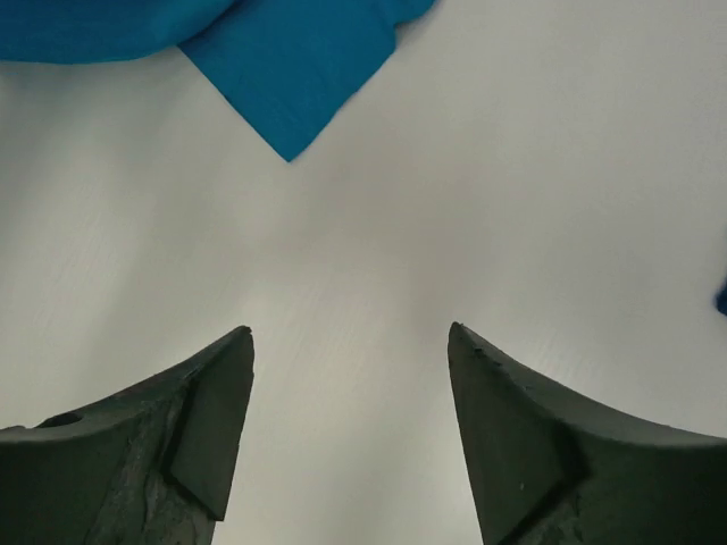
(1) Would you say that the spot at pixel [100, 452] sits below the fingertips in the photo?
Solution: yes
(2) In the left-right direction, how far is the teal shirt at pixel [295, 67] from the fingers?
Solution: left by 2.0 in
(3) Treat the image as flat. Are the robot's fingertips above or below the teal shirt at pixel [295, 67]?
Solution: below
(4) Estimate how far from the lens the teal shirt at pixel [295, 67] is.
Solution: 14.3 in
